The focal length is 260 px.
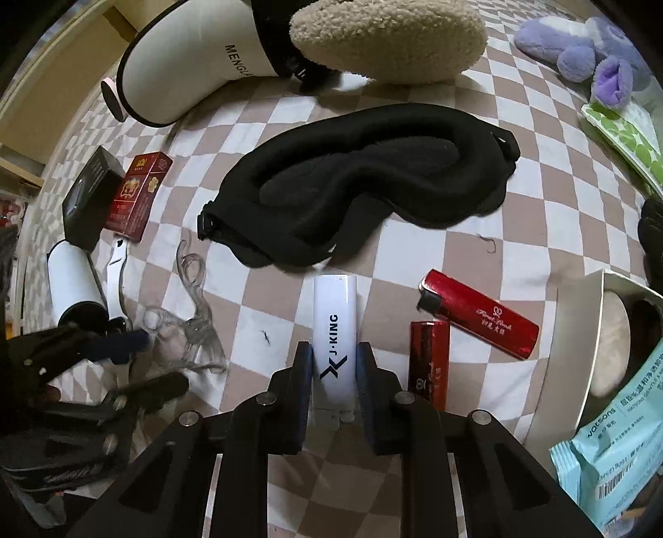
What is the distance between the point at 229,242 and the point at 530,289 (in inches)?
7.91

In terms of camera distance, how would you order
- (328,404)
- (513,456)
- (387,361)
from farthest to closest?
(387,361), (328,404), (513,456)

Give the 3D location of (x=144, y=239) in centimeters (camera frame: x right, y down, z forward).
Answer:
(-18.0, -4.3, 19.1)

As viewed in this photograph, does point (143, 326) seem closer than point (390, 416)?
No

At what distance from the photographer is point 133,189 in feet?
0.59

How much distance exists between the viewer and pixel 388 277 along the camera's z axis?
144 mm

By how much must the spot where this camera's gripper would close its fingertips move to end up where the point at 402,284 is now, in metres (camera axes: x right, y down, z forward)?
(0.038, -0.037, 0.012)

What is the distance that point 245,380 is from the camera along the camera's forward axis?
0.489 ft

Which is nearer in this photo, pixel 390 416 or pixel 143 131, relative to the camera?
pixel 390 416

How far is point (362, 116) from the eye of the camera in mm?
145

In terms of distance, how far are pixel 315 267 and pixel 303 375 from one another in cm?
7.6

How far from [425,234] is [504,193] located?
0.07m

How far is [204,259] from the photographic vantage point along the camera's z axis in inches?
6.74

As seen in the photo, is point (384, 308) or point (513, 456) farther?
point (384, 308)

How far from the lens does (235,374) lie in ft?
0.50

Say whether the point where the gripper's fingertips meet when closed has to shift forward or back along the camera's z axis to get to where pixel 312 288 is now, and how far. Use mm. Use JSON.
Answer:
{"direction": "forward", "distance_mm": 22}

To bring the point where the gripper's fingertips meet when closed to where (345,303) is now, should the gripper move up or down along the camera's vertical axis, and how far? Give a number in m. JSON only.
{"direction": "up", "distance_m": 0.028}

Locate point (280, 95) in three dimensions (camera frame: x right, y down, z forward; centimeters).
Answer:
(-5.2, -18.3, 19.4)

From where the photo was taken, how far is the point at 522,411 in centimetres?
11.3

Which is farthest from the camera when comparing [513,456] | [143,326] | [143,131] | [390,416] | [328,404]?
[143,131]

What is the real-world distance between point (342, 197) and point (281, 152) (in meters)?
0.06

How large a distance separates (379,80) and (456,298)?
18.0 centimetres

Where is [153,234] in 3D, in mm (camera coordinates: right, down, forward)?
(-167, -47, 190)

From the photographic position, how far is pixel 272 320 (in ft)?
0.50

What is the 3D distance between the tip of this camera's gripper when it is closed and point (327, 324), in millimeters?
21

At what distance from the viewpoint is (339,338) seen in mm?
116
